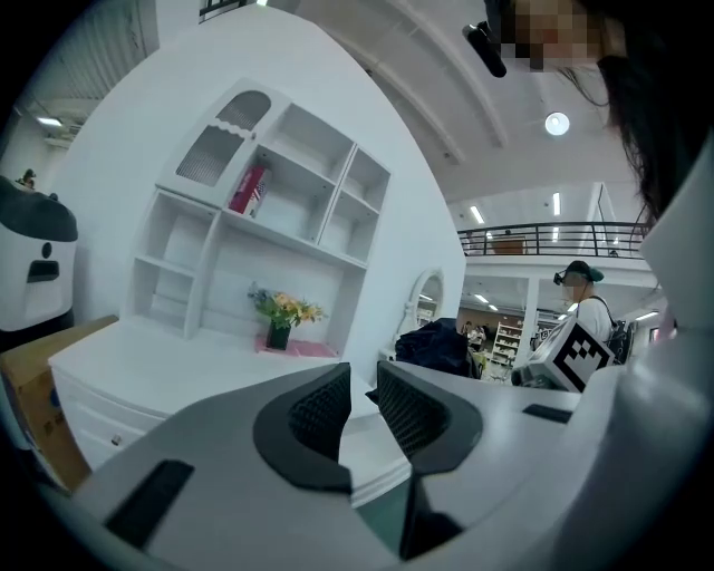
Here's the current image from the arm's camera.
Does the surface at x=360, y=177 appear closer to the camera than the umbrella at x=435, y=345 in this picture? Write 1 for yes and 0 for no.

0

From the camera, how far is the surface at x=325, y=153 (meters)? A rough figure will do.

Approximately 0.87 meters.

I'd like to know which is nearer the camera: the surface at x=407, y=398 or the surface at x=288, y=178.

The surface at x=407, y=398 is the nearer one.

Tell me by how much the surface at x=435, y=162 is farther from the camera than the surface at x=221, y=319. Report lengths in meters. A rough figure will do.

Estimated 3.65 meters.

What's the depth of the surface at x=219, y=387 in this frame (meters)? A rough figure will do.

I'd say 0.32 meters.

Now find how far the umbrella at x=435, y=345 is from the surface at x=325, y=153. Report lengths in meters. A rough figure will do.

About 1.15 meters apart.

Could you tell me how far apart the surface at x=221, y=319 and the surface at x=407, y=398 really are (meters)? A rough figure will do.

Approximately 0.91 meters.

